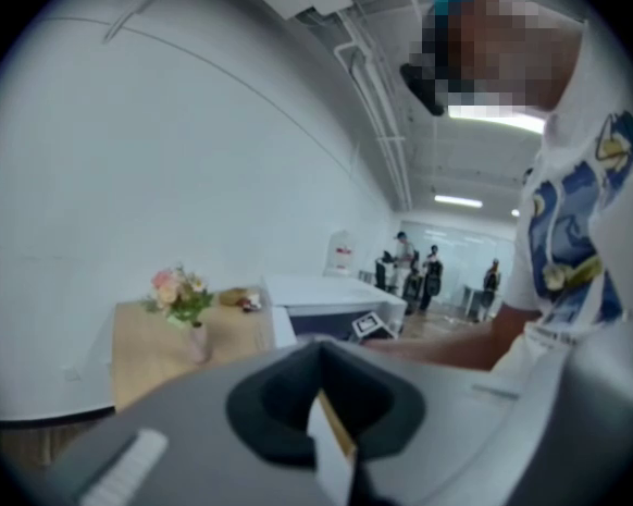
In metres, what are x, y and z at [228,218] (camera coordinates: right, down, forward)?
(-0.523, -0.212, 0.910)

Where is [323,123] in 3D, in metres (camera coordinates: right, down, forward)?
(0.070, -1.346, 1.463)

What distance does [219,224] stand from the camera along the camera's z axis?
0.87m

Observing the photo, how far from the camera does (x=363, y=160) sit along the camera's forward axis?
2461 mm

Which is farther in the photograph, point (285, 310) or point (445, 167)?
point (445, 167)

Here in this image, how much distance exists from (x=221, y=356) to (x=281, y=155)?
1.29 metres

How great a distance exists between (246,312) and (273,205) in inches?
30.93

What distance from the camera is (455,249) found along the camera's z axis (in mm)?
3851

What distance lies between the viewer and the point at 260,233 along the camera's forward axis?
1136mm

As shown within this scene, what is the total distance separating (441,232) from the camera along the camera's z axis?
4132 millimetres

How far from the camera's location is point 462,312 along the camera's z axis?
3.21 metres

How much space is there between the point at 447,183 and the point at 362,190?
327.9cm

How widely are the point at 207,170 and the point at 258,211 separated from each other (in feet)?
1.39

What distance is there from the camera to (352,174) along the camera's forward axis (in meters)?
2.23

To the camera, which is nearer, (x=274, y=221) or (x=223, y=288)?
(x=223, y=288)

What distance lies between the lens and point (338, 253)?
6.363ft

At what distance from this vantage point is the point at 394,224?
201.04 inches

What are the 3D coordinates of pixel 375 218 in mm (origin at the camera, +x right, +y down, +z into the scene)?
(1325, -790, 3528)

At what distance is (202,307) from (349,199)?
225.0 cm

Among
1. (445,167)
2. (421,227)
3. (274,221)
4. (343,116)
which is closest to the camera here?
(274,221)

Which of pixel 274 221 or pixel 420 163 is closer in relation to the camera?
pixel 274 221

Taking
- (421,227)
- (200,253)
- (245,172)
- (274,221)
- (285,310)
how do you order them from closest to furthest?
(285,310) → (200,253) → (245,172) → (274,221) → (421,227)

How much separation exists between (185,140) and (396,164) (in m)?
3.06
